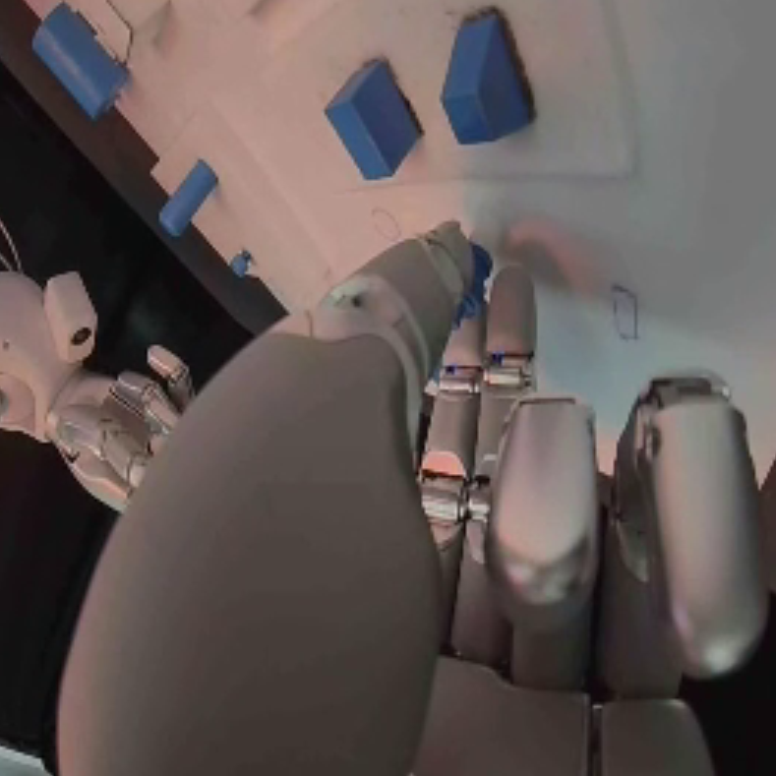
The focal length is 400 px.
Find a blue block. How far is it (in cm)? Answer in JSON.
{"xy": [370, 113], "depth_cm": 9.2}
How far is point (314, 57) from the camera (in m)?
0.106
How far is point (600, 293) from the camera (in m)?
0.116
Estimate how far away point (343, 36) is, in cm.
9.3
